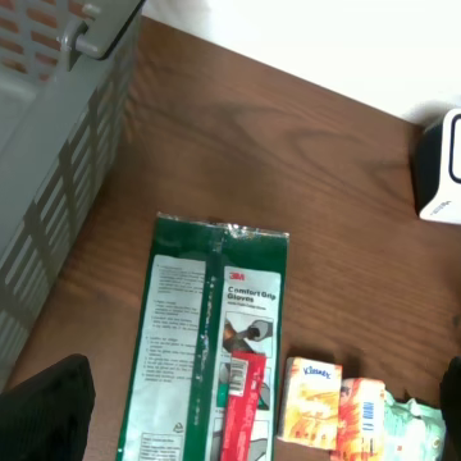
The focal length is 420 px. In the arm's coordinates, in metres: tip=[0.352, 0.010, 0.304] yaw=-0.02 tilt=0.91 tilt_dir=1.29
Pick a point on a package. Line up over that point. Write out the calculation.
Package: at (217, 264)
Going straight down, the gripper lands at: (153, 401)
Gap right in the picture ≈ 0.049 m
Gap up in the picture ≈ 0.130 m
Picture right, in the arm's axes = (cos(yaw), sin(yaw)) = (cos(-0.02), sin(-0.02)) = (1.000, -0.020)
Picture up, in the arm's axes = (-sin(yaw), cos(yaw)) = (0.020, 1.000)
Move = gap right · picture right + gap up · picture up = 0.049 · (1.000, -0.020) + 0.130 · (0.020, 1.000) = (0.052, 0.129) m
Target = tip + move = (0.352, 0.010) + (0.052, 0.129) = (0.404, 0.139) m
Distance to move = √(0.052² + 0.129²) = 0.139 m
Lined up before the move (within 0.02 m)? 0.139 ≥ 0.02, so no
